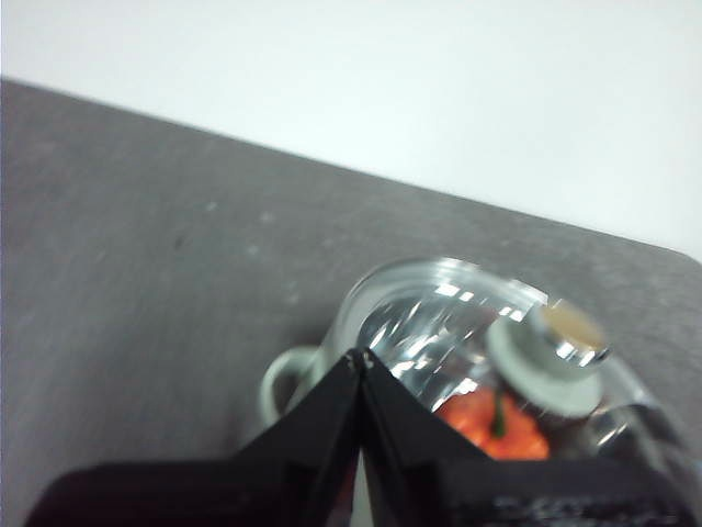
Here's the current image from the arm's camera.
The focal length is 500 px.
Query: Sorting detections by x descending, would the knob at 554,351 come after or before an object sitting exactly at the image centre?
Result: before
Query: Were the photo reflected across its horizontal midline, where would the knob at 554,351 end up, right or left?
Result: right
